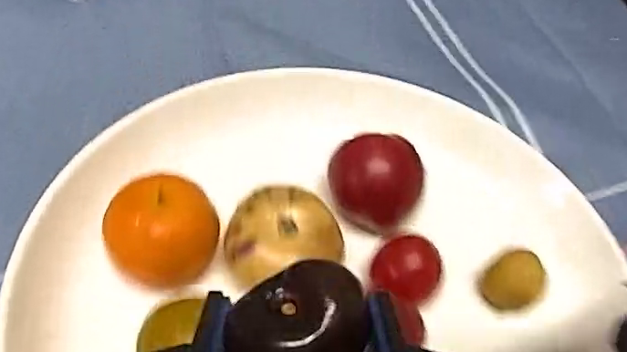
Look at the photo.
By true physical size, the smaller of the dark purple fruit at [297, 331] and the smooth shiny orange tomato-like fruit at [161, 223] is the dark purple fruit.
direction to move the smooth shiny orange tomato-like fruit at [161, 223] to reach the dark purple fruit at [297, 331], left or right: right
Camera depth of the smooth shiny orange tomato-like fruit at [161, 223] relative to the dark purple fruit at [297, 331]: farther.
Looking at the image, the smooth shiny orange tomato-like fruit at [161, 223] is positioned relative to the dark purple fruit at [297, 331] in this vertical direction: up.
